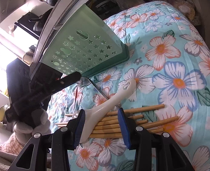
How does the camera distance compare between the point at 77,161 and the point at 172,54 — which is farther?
the point at 77,161

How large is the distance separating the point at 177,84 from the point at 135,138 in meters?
0.083

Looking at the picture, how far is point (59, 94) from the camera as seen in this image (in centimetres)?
33.9

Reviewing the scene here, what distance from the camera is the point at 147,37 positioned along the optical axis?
0.163 meters

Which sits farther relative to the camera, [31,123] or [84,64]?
[84,64]

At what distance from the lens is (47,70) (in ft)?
4.334

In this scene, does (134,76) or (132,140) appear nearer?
(132,140)

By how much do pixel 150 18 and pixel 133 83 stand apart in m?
0.193

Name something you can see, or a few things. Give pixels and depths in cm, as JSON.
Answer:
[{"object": "white rice paddle", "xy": [114, 100], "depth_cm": 14.2}, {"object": "holder", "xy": [83, 48], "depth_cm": 17.8}, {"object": "spoon", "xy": [100, 91], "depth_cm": 19.2}]

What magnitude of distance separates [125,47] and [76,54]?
114 mm

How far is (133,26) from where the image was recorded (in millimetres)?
208

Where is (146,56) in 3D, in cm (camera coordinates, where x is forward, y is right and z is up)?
(15.3, 7.6, 5.3)

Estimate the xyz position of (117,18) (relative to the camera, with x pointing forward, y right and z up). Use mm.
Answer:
(283, 49, 250)

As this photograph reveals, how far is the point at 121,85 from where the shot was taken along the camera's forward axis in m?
0.161

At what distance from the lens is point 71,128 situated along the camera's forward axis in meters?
0.080

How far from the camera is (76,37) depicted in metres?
0.153

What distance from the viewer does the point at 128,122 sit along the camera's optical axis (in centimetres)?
8.9

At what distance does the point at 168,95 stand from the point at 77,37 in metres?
0.172
